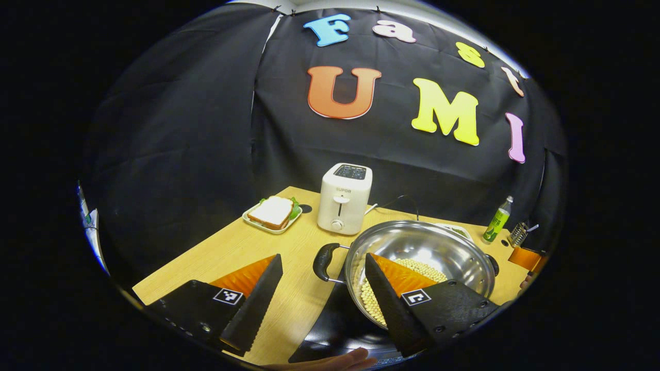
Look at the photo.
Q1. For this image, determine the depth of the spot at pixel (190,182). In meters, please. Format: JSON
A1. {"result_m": 0.480}

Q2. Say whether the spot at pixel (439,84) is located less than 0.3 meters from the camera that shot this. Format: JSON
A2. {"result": false}

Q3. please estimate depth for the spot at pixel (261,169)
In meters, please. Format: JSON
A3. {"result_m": 0.759}

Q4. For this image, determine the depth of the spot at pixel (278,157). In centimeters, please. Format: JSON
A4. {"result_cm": 72.9}

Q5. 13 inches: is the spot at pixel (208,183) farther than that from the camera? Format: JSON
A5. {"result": true}

